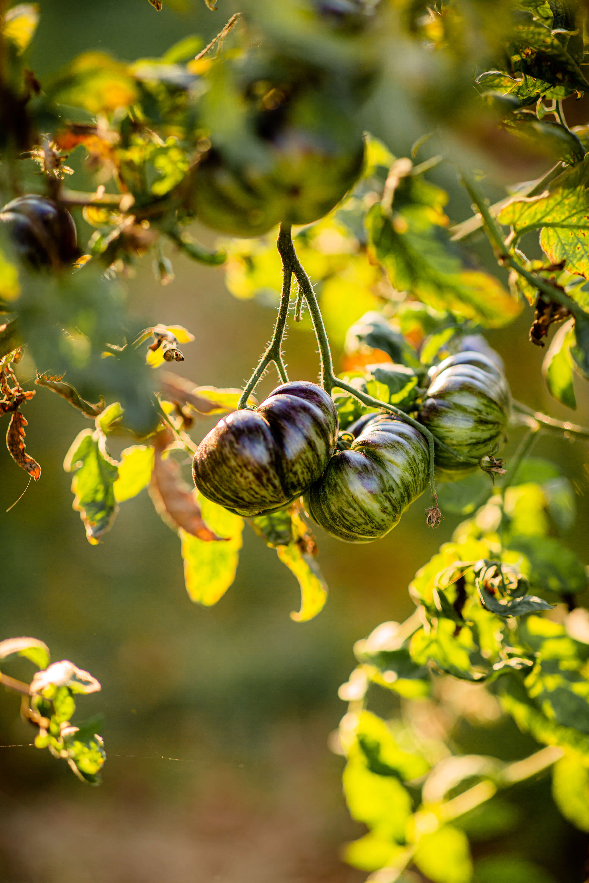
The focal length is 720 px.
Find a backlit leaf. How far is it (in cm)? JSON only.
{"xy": [93, 482], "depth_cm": 34.1}
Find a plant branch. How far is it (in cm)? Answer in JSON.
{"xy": [278, 327], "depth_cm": 30.4}
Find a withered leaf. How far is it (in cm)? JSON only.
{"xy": [176, 495], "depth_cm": 36.2}
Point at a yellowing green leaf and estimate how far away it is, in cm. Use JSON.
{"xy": [434, 263], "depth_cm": 35.9}
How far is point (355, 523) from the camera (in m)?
0.299
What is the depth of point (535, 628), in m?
0.398
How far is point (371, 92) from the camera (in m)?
0.220
